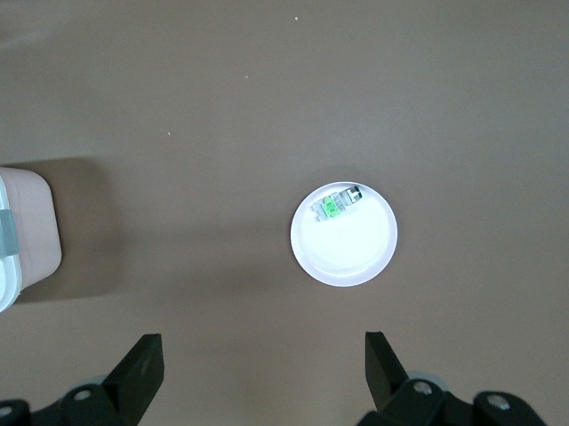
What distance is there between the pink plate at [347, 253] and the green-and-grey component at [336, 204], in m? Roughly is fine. 0.10 m
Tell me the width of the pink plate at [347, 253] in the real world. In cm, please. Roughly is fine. 19 cm
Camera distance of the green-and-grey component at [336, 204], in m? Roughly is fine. 0.58 m
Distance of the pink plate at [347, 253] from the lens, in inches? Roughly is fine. 24 in
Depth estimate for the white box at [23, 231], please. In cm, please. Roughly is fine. 53 cm
